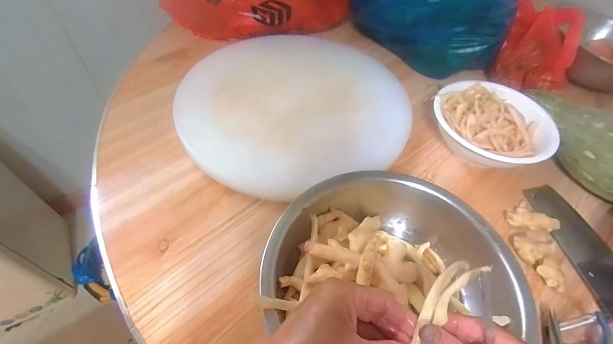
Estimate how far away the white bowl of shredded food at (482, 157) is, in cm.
55.2
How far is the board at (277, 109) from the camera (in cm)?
59.9
